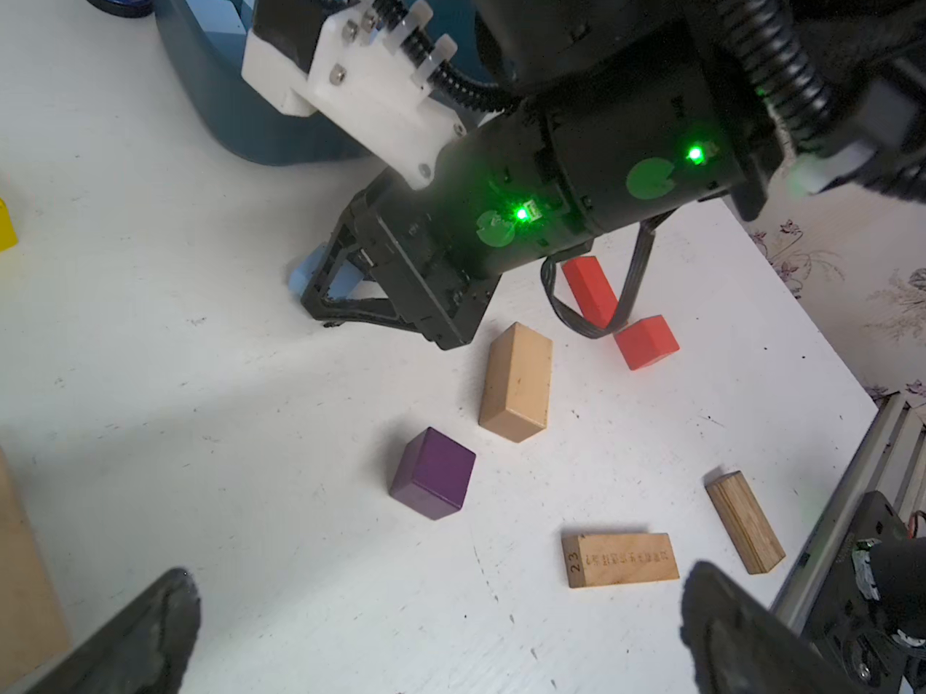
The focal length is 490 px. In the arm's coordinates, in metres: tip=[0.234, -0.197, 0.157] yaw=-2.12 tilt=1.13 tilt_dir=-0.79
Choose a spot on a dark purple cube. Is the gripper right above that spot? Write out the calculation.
Dark purple cube: at (434, 469)
Going straight down, the gripper lands at: (288, 634)
Offset right in the picture: about 0.054 m
Offset up in the picture: about 0.063 m
Picture right, in the arm's axes = (cos(yaw), sin(yaw)) = (cos(-2.12), sin(-2.12)) = (-0.522, -0.853)
Picture up, in the arm's axes = (-sin(yaw), cos(yaw)) = (0.853, -0.522)
Move = offset right * picture right + offset up * picture up = 0.054 * (-0.522, -0.853) + 0.063 * (0.853, -0.522) = (0.026, -0.079) m
Target = tip + move = (0.234, -0.197) + (0.026, -0.079) = (0.260, -0.276) m
Length of the move = sqrt(0.026^2 + (-0.079)^2) = 0.083 m
Lined up (within 0.02 m)? 0.083 >= 0.02, so no
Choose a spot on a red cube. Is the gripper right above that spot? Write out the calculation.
Red cube: at (648, 342)
Going straight down, the gripper lands at: (288, 634)
Offset right in the picture: about 0.233 m
Offset up in the picture: about 0.179 m
Picture right, in the arm's axes = (cos(yaw), sin(yaw)) = (cos(-2.12), sin(-2.12)) = (-0.522, -0.853)
Picture up, in the arm's axes = (-sin(yaw), cos(yaw)) = (0.853, -0.522)
Move = offset right * picture right + offset up * picture up = 0.233 * (-0.522, -0.853) + 0.179 * (0.853, -0.522) = (0.031, -0.292) m
Target = tip + move = (0.234, -0.197) + (0.031, -0.292) = (0.265, -0.489) m
Length of the move = sqrt(0.031^2 + (-0.292)^2) = 0.294 m
Lined up (within 0.02 m)? 0.294 >= 0.02, so no
